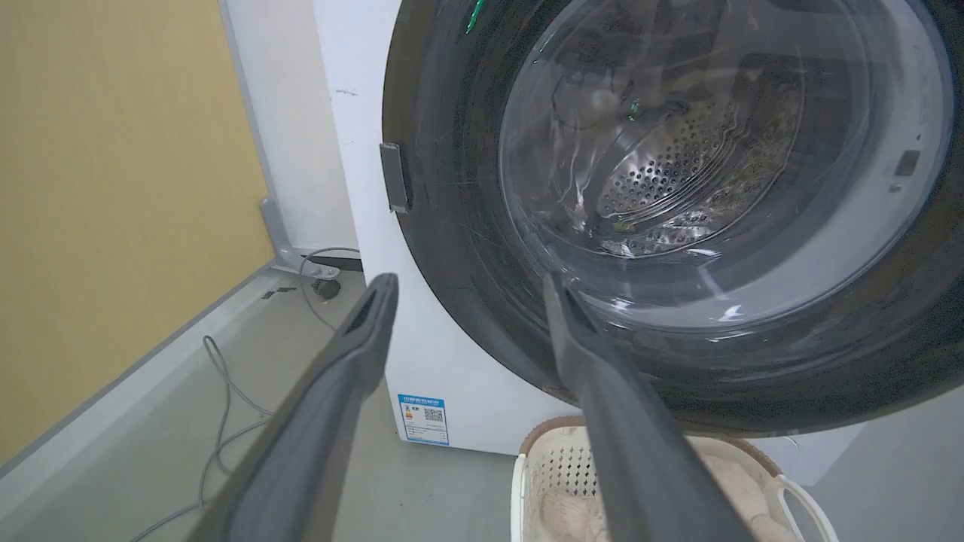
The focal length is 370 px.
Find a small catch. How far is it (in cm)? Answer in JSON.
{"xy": [393, 177], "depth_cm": 32.3}
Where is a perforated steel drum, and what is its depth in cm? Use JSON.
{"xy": [663, 172], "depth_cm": 36.6}
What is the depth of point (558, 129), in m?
0.351
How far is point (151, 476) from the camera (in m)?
0.583
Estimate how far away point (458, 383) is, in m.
0.494
